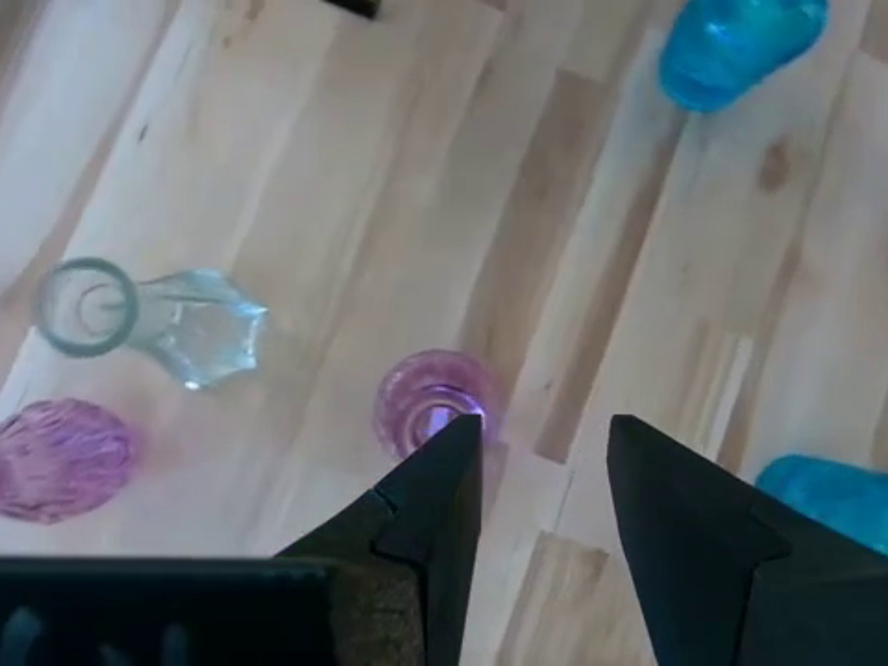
1. If the ribbed pink vase at pixel [49, 468] were picked up and set down at the blue vase at pixel [737, 37], which way would it have moved across the image: left or right?
Right
2. Along the gripper's pointing axis, does a displacement of 40 centimetres bring the fingertips beyond the plane level with the blue vase at pixel [737, 37]?
Yes
3. Direction in the image for moving the ribbed pink vase at pixel [49, 468] to the blue vase at pixel [737, 37]? Answer up or down.
Up
